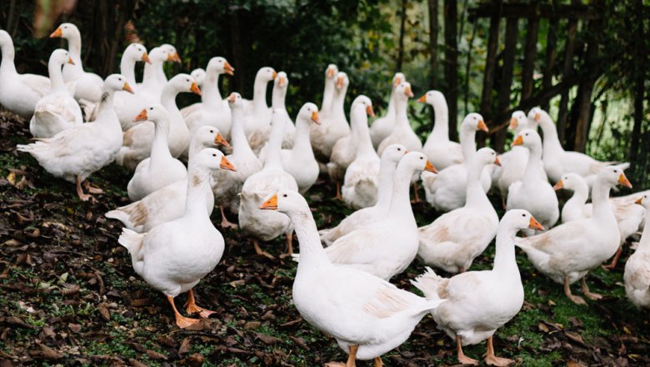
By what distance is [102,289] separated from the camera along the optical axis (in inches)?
223

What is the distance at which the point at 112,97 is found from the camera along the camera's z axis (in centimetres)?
753

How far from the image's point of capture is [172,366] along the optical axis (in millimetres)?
4793

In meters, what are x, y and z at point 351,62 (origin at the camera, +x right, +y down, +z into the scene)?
(0.46, -2.10, 11.84)

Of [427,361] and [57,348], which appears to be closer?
[57,348]

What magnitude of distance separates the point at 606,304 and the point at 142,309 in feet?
16.1

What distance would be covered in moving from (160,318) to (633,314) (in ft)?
16.1

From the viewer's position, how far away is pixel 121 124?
8.73 meters

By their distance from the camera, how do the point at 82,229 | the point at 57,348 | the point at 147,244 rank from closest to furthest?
the point at 57,348, the point at 147,244, the point at 82,229

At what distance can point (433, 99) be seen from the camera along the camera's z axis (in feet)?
31.7

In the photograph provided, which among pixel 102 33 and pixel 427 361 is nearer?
pixel 427 361

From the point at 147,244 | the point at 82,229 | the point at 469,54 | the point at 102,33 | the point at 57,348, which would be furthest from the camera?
the point at 469,54

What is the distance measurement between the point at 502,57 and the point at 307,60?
3410 millimetres

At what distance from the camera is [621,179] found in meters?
7.49

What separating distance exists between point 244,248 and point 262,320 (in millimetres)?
1602

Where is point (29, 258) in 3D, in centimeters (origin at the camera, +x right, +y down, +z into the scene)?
(-250, 64, 575)

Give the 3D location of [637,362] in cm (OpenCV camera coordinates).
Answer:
(290, 166, 630)

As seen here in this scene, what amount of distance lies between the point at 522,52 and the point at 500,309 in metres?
9.57

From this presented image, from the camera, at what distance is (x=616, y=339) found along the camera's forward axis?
6.62 m

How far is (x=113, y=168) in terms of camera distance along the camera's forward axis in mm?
8953

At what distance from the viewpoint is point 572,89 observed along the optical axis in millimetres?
11477

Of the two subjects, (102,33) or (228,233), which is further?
(102,33)

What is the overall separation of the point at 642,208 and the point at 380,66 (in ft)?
22.7
